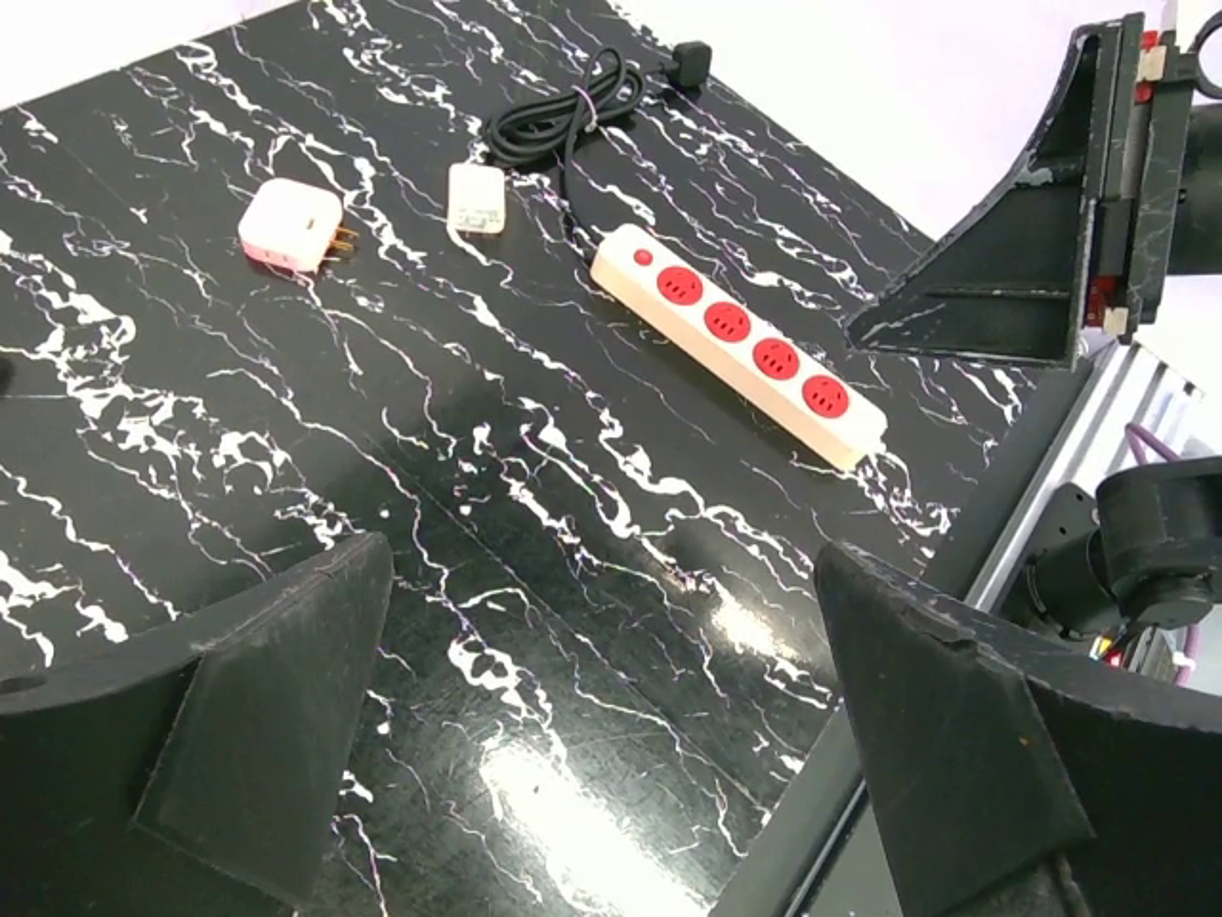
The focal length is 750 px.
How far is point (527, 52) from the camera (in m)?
0.681
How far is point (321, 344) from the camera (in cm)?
49.6
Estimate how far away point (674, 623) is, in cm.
46.5
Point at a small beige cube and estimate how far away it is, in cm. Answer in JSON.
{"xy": [480, 197], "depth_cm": 55.7}
